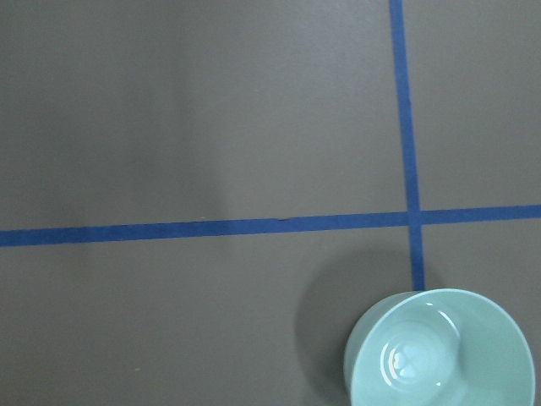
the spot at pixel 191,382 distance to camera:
0.258 m.
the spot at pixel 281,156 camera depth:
0.266 m.
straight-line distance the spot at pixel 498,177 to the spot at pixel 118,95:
0.273 m.
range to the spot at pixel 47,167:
0.245 m.
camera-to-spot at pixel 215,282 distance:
0.260 m.
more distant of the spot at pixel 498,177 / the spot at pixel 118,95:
The spot at pixel 498,177.
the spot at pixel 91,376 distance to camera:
0.249 m.
